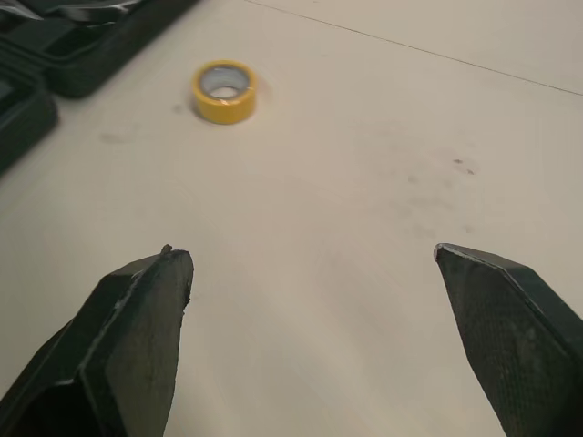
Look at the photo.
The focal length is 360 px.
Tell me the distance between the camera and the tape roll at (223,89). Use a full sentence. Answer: From the lens, the tape roll at (223,89) is about 10.3 inches away.
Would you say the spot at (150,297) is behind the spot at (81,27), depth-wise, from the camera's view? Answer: No.
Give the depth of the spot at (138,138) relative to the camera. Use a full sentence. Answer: The camera is separated from the spot at (138,138) by 9.5 inches.
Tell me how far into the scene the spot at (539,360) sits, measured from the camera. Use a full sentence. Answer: In camera coordinates, the spot at (539,360) has a depth of 2.4 inches.
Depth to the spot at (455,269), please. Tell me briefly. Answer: The depth of the spot at (455,269) is 3.6 inches.
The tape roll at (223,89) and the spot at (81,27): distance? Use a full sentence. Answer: The distance from the tape roll at (223,89) to the spot at (81,27) is 4.3 inches.
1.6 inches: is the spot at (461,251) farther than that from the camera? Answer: Yes.
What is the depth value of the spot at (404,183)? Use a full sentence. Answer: The distance between the camera and the spot at (404,183) comes out to 9.6 inches.
